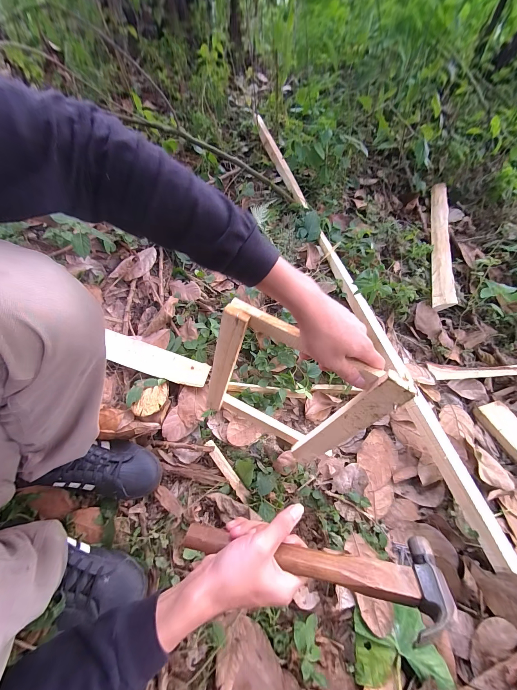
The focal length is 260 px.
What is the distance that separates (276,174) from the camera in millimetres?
997

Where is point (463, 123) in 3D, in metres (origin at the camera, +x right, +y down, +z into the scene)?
(0.830, -0.893, 1.058)

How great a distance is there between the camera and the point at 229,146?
1170 millimetres

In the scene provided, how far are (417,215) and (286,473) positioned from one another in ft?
3.311

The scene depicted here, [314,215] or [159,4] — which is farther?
[159,4]

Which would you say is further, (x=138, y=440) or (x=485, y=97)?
(x=485, y=97)

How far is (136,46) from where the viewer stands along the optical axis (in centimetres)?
128.3

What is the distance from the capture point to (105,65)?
1.290 meters

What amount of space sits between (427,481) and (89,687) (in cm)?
58.6

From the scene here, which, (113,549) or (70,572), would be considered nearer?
(70,572)

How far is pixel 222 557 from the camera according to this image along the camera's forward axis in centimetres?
27.2

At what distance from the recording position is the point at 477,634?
1.372 feet

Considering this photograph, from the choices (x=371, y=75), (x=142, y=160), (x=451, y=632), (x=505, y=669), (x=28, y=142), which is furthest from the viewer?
(x=371, y=75)

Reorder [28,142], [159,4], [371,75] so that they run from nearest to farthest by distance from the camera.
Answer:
1. [28,142]
2. [371,75]
3. [159,4]

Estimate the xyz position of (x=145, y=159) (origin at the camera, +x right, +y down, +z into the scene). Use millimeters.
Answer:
(-94, -155, 219)

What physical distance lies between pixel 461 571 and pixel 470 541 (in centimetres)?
5.3

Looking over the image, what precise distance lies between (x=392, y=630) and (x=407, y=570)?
266 mm

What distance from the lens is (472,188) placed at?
973 millimetres

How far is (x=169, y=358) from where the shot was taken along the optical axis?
63.5cm

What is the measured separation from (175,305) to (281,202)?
1.703ft

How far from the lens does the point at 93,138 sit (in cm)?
20.5

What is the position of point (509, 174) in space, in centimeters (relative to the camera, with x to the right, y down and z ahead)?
(89.1, -60.6, 93.0)

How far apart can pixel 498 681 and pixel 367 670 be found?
0.174 metres
